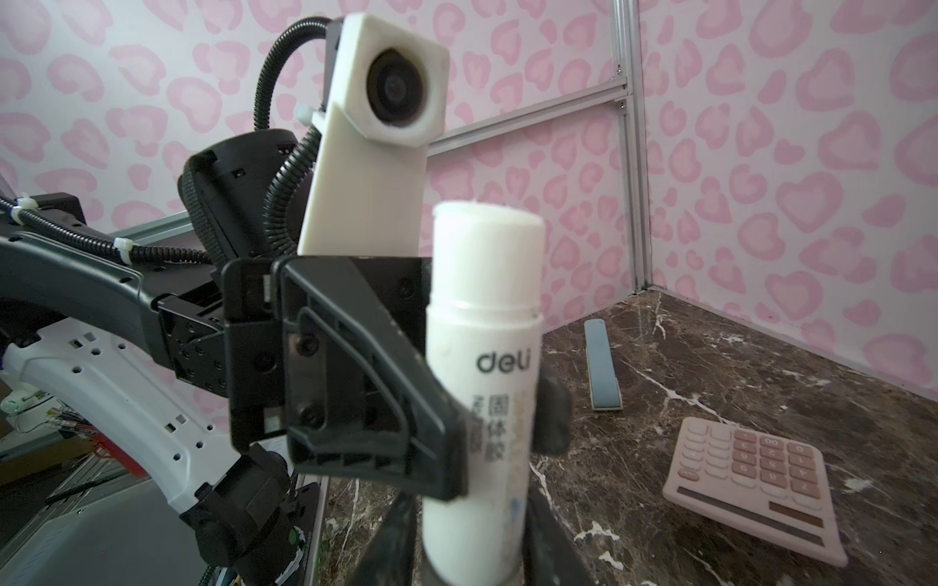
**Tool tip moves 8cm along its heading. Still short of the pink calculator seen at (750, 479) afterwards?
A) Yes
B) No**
A)

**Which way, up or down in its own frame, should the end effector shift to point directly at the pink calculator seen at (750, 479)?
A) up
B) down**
B)

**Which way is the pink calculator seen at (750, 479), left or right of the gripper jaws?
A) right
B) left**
A)

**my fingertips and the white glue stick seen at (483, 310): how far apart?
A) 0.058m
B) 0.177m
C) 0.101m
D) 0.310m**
A)

